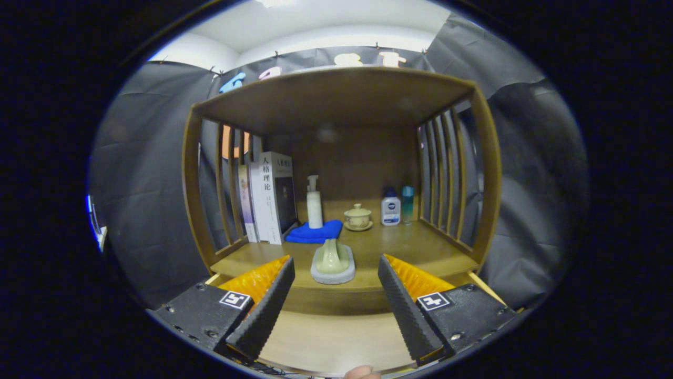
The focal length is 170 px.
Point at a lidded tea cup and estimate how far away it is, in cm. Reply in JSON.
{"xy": [358, 217], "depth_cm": 47.6}
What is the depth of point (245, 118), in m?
0.336
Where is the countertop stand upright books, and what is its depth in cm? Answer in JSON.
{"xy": [268, 202], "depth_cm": 40.2}
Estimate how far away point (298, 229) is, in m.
0.465
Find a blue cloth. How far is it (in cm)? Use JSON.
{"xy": [314, 232], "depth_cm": 43.8}
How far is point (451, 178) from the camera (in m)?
0.329
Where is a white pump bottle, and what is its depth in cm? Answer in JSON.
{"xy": [314, 202], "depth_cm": 51.8}
